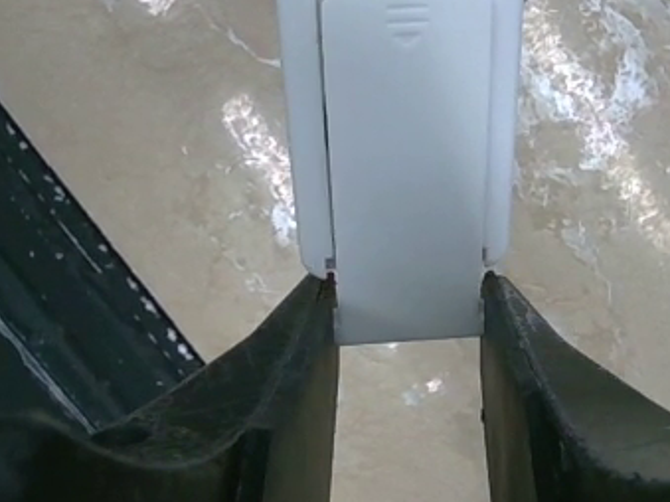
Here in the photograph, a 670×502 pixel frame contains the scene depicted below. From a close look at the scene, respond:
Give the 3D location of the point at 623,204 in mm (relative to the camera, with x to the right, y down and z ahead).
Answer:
(135, -21, 351)

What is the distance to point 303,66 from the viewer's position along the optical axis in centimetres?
11.2

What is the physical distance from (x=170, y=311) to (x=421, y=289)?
269mm

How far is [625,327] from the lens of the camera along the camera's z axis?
1.210ft

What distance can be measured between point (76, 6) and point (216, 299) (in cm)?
14.5

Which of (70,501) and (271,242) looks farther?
(271,242)

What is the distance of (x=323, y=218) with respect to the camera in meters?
0.13

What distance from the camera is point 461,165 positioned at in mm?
119

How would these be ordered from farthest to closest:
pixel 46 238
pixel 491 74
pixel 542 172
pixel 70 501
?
pixel 46 238 > pixel 542 172 > pixel 491 74 > pixel 70 501

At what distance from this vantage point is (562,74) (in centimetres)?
33.6

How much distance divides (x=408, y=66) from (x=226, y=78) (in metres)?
0.25

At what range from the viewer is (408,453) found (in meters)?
0.40

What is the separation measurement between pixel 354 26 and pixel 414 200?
0.096 ft

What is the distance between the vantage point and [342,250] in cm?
12.8

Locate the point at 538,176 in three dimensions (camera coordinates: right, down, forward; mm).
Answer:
(94, -34, 351)

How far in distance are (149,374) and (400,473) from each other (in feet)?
0.44

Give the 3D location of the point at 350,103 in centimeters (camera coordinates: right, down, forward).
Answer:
(0.2, -2.2, 11.4)

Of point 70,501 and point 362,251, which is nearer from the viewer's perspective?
point 70,501

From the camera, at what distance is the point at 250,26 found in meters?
0.34

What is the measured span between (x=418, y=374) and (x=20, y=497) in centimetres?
35.6

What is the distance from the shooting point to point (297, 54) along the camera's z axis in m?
0.11

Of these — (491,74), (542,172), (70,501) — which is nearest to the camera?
(70,501)

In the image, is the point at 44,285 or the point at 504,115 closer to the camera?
the point at 504,115
